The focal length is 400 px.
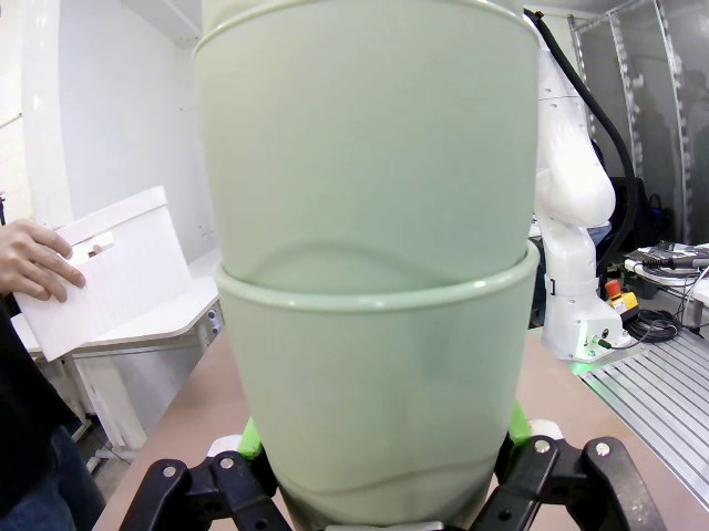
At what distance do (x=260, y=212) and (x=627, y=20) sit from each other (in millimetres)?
3745

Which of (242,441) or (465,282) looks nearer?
(465,282)

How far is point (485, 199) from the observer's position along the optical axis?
7.1cm

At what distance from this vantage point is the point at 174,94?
290.8cm

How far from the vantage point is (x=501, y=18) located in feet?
0.201

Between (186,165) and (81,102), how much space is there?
1.458 m

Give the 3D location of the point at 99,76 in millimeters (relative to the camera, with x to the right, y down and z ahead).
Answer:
(-1475, -1127, 1778)

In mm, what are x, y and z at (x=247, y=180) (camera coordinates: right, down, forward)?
(-20, -17, 72)

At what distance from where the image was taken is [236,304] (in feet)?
0.270

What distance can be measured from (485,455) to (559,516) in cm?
28.4

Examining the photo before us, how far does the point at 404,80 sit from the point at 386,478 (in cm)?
8.4

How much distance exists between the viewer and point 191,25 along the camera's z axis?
2.828 metres

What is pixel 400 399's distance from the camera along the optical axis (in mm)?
78

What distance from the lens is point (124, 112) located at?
207.5cm

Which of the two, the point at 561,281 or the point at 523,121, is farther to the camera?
the point at 561,281

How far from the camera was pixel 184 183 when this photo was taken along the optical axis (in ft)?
9.862

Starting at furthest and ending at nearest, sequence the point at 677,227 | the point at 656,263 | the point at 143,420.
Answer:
1. the point at 677,227
2. the point at 143,420
3. the point at 656,263

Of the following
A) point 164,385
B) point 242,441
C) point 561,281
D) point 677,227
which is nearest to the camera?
point 242,441

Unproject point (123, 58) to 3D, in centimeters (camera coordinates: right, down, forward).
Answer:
(-151.6, -140.3, 204.5)

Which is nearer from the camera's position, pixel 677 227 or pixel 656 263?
pixel 656 263

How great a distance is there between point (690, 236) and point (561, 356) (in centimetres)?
266.3

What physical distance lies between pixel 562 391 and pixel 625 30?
345.7 centimetres

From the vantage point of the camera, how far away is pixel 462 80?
62 mm
